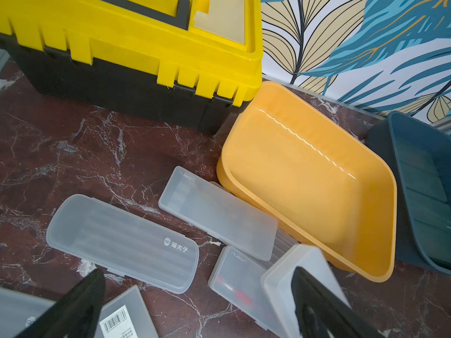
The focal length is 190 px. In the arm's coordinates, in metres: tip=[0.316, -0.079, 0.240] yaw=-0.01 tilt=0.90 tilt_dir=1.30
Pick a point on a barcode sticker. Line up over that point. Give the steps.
Barcode sticker: at (116, 325)
Going straight down, the gripper lands at: (153, 259)
Offset right in the image ≈ -0.041 m
Offset up in the image ≈ -0.071 m
Image right, in the arm's axes = (cos(yaw), sin(yaw)) = (cos(-0.01), sin(-0.01)) = (1.000, -0.010)
Image up, in the arm's axes = (-sin(yaw), cos(yaw)) = (0.010, 1.000)
Move = offset right × image right + offset up × image up = -0.041 × (1.000, -0.010) + (-0.071) × (0.010, 1.000) = (-0.042, -0.071) m
Target = tip + move = (0.316, -0.079) + (-0.042, -0.071) = (0.274, -0.150) m
Length of the move = √((-0.042)² + (-0.071)²) = 0.082 m
Lined up before moving (within 0.02 m)? 0.082 ≥ 0.02, so no
